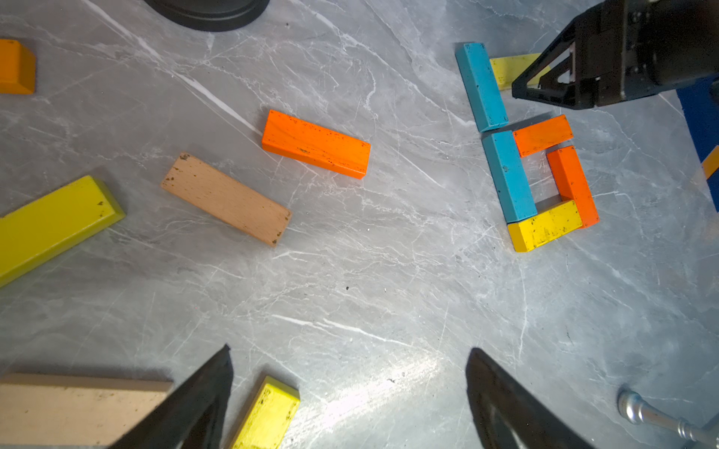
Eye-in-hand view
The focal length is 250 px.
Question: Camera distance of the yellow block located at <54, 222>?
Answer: 15.7 cm

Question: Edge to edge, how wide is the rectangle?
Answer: 3.4 cm

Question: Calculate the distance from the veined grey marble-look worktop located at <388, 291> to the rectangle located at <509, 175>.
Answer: 17.3 cm

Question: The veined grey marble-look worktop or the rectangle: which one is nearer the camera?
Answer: The veined grey marble-look worktop

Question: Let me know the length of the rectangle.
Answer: 9.0 cm

